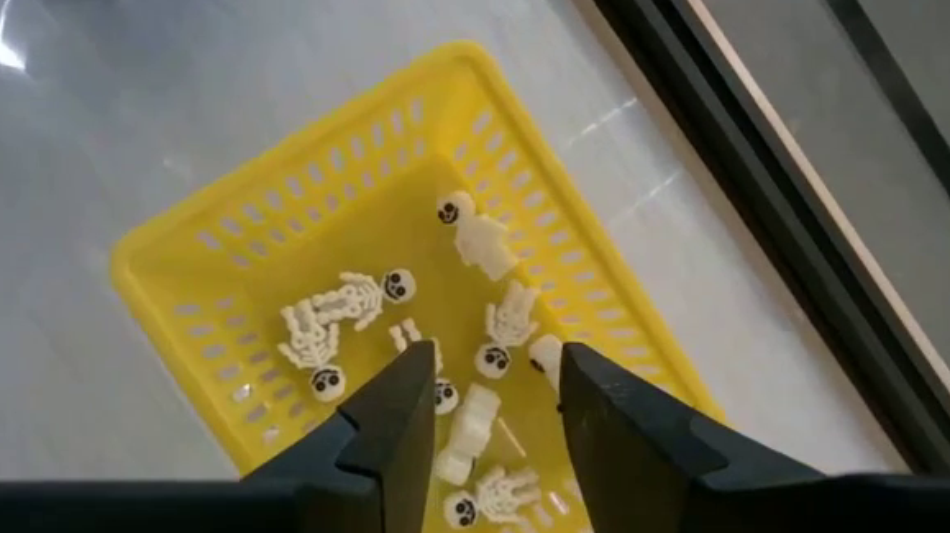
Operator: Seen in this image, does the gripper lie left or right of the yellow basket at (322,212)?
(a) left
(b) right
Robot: b
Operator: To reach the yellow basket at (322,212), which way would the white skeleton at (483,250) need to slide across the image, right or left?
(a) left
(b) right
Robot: a
